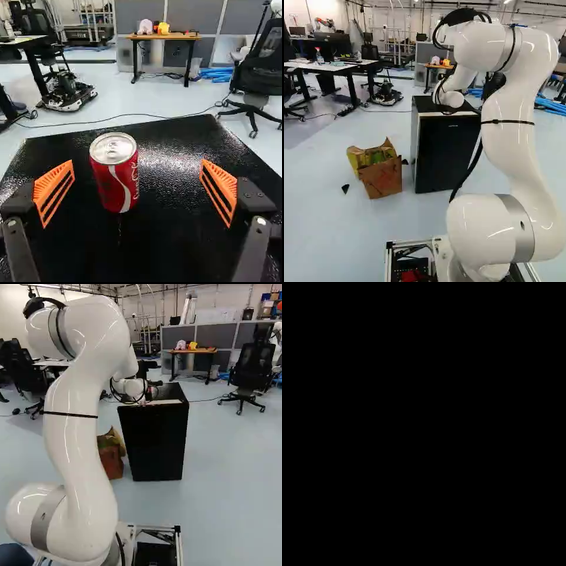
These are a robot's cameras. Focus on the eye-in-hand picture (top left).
Does a 10 centimeters opening suffice to grasp the silver lid @ 113,149 across its width?
Options: No | Yes
Answer: Yes
